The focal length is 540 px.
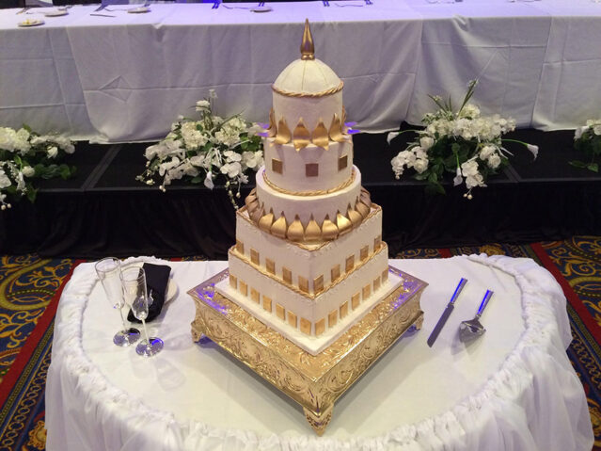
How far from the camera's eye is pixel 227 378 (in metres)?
1.48

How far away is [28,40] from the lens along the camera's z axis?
309 cm

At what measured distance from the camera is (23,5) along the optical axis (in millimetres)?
4398

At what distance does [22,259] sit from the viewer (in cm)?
311

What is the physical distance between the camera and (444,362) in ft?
4.92

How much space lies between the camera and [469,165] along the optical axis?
2.80 m

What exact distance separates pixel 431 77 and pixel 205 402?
256 centimetres

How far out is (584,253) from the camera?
3.08 m

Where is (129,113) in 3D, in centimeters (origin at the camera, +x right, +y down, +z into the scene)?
(-103, -67, 324)

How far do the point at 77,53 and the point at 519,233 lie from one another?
2741 millimetres

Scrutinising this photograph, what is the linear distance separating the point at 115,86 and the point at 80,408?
2229 mm

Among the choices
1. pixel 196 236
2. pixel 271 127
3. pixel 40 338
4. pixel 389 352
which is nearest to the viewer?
pixel 271 127

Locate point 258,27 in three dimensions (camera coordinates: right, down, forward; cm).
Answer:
(-24, -112, 306)

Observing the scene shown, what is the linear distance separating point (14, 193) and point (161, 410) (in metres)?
2.01

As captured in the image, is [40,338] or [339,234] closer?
[339,234]

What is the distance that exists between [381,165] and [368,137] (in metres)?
0.40

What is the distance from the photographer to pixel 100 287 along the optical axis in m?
1.79

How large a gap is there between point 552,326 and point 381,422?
62 cm

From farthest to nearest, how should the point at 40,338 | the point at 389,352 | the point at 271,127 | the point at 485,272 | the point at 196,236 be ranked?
the point at 196,236
the point at 40,338
the point at 485,272
the point at 389,352
the point at 271,127

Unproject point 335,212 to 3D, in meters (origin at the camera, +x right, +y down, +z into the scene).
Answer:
(0.09, -0.03, 1.33)

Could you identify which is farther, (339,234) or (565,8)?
(565,8)

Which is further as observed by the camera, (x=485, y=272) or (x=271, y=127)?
(x=485, y=272)

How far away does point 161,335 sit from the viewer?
161 centimetres
